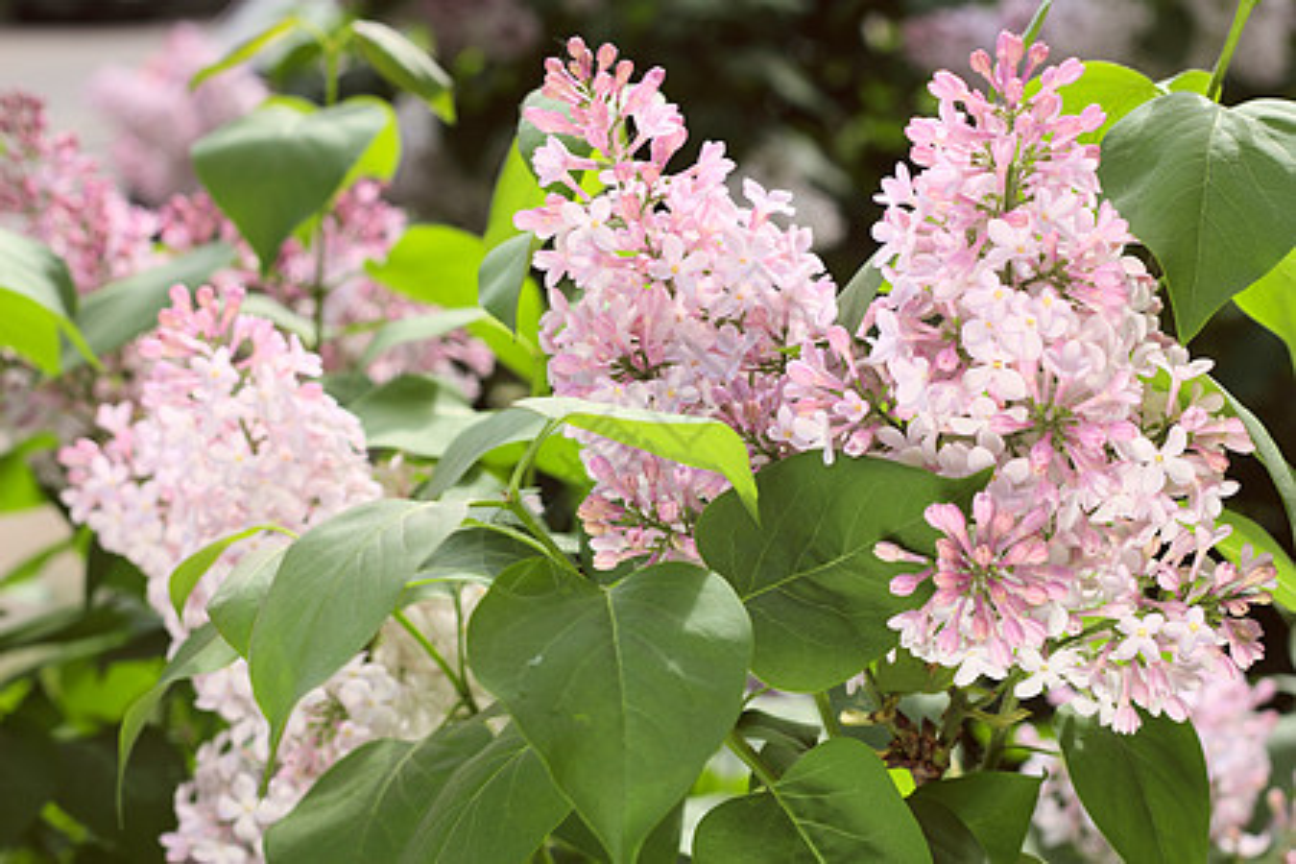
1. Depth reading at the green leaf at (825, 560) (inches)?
about 23.7 in
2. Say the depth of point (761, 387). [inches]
about 24.2 in
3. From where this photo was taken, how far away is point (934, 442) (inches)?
about 23.0 in
